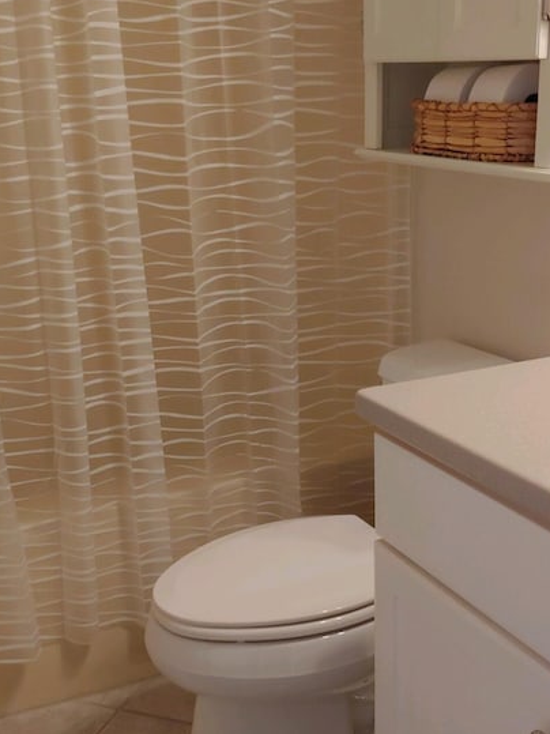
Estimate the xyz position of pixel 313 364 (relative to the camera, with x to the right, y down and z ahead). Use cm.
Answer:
(9, -1, 223)

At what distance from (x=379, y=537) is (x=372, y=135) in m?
0.84

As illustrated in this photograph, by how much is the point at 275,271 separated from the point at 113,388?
0.42m

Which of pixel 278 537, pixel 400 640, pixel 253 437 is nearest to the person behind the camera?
pixel 400 640

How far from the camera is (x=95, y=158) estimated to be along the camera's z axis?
1.88 metres

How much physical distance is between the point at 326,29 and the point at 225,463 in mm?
932

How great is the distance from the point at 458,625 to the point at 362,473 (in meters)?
1.15

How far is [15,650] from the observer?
79.8 inches

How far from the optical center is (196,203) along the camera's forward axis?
6.56ft

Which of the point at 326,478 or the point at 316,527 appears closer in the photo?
the point at 316,527

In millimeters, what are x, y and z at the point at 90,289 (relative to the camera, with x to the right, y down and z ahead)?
(-364, -152, 1959)

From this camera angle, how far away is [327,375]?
2.24 m

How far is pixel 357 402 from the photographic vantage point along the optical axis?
1.29 metres

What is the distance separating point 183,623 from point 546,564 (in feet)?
2.59

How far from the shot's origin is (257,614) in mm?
1606

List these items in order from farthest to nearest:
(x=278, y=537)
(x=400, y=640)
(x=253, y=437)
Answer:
(x=253, y=437)
(x=278, y=537)
(x=400, y=640)

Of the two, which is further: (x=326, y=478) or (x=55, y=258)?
(x=326, y=478)

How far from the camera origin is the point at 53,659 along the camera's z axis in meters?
2.12

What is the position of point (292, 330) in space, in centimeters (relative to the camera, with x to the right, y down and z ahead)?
(4, -8, 211)

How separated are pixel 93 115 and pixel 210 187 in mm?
277

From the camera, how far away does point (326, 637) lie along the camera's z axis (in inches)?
63.3

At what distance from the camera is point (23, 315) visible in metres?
1.92

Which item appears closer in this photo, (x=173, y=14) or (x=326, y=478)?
(x=173, y=14)
